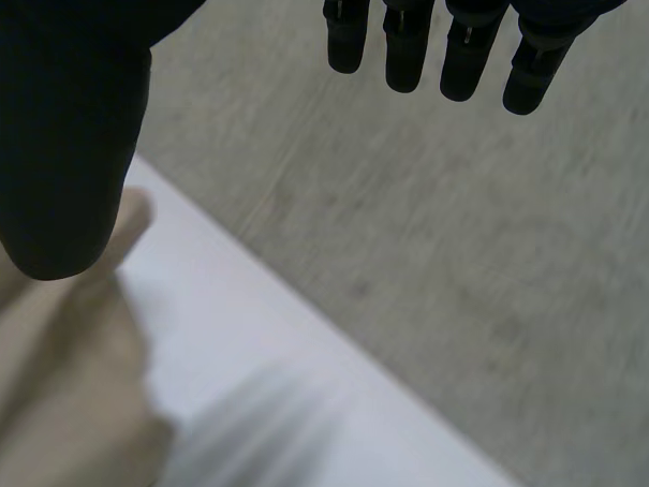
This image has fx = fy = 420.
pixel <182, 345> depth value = 15in
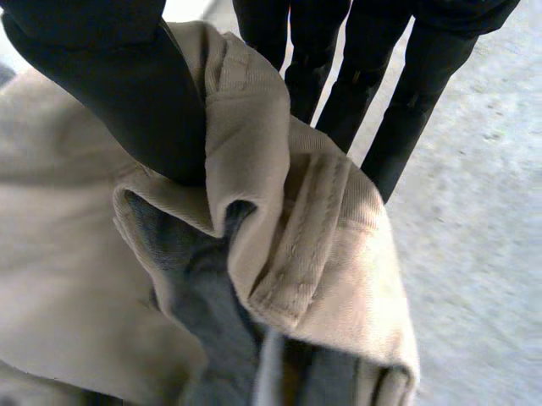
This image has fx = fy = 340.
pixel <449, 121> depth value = 26in
